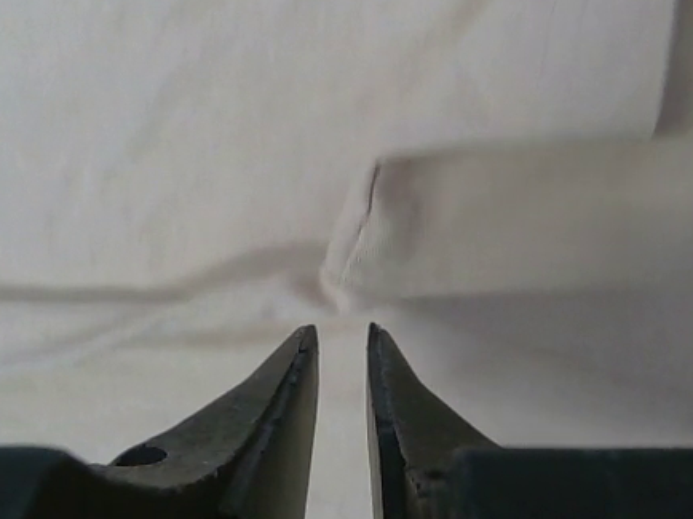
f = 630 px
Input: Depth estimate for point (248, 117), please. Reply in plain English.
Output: Along the camera's viewing axis, point (248, 117) is 7 inches out.
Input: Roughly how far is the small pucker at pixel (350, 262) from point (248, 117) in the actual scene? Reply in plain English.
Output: The vector from the small pucker at pixel (350, 262) to point (248, 117) has a length of 2 inches.
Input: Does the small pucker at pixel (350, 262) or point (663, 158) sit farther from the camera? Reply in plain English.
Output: In this photo, of the small pucker at pixel (350, 262) and point (663, 158), the more distant one is the small pucker at pixel (350, 262).
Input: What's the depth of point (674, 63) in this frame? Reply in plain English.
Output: In camera coordinates, point (674, 63) has a depth of 6 inches.
